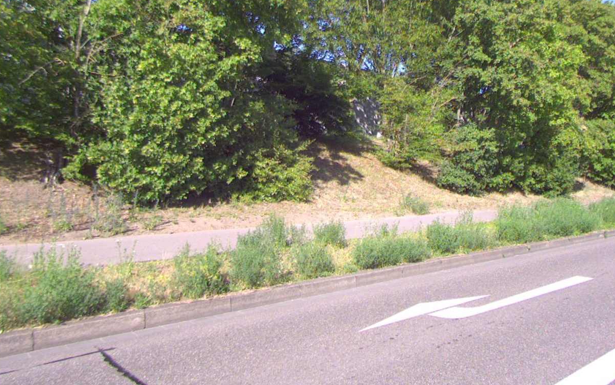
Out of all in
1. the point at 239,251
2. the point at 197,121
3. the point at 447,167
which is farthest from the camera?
the point at 447,167

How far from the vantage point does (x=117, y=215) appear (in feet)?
31.2

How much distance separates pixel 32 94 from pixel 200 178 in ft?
13.6

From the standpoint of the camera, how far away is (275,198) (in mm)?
12760

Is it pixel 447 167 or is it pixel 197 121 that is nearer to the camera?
pixel 197 121

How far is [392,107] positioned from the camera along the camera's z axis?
19.8 metres

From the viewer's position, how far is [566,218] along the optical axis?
11433 mm

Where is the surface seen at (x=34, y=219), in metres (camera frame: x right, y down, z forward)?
(-4.75, 0.46, 8.81)

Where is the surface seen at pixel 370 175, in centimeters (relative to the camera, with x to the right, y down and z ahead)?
(211, -55, 1694)

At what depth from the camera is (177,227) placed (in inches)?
391

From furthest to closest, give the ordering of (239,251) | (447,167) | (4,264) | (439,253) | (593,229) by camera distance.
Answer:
(447,167)
(593,229)
(439,253)
(239,251)
(4,264)

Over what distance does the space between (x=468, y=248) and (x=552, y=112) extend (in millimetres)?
11743

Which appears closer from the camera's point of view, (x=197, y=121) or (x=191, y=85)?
(x=191, y=85)

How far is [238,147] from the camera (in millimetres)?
12569

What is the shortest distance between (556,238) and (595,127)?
1401cm

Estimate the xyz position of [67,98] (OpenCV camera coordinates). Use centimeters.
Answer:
(-544, -206, 1137)

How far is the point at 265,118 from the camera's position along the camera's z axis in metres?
12.9

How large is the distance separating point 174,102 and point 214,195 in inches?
112

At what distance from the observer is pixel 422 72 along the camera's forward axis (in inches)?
881

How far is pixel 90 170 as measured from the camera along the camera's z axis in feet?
36.9

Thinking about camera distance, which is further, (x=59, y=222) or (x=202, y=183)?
(x=202, y=183)

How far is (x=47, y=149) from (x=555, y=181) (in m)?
19.3

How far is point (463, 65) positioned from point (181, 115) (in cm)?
1012
